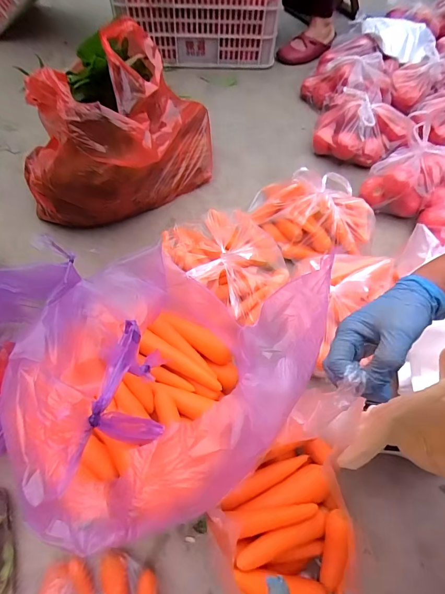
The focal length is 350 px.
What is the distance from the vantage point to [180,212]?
0.83 meters

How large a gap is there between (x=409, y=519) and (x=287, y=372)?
39.1cm

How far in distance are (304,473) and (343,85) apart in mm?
948

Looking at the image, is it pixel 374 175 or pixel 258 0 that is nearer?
pixel 374 175

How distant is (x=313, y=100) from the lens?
3.314ft

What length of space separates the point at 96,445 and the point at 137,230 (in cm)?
53.7

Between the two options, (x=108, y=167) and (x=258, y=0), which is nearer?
(x=108, y=167)

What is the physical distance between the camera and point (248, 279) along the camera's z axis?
64.1 cm

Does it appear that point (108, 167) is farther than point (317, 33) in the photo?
No

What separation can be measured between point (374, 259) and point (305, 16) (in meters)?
0.97

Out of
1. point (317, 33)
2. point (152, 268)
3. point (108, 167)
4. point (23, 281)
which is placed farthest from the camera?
point (317, 33)

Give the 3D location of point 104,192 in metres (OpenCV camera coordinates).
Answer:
(-0.227, -0.201, 0.669)

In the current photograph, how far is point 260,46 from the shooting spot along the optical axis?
3.510 feet

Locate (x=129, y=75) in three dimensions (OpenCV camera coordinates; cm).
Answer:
(-18.0, -42.6, 67.2)

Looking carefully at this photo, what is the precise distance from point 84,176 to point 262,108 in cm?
69.2

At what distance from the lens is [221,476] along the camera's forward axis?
0.924 feet

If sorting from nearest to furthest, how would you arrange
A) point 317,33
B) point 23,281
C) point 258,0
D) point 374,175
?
point 23,281, point 374,175, point 258,0, point 317,33

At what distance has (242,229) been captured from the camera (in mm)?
691

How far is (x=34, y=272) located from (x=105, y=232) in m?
0.29

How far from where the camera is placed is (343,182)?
2.374 ft

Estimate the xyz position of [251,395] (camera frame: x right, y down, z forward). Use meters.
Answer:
(0.026, 0.089, 0.316)

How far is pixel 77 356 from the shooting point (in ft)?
1.12

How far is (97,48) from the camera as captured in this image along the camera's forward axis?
0.72 m
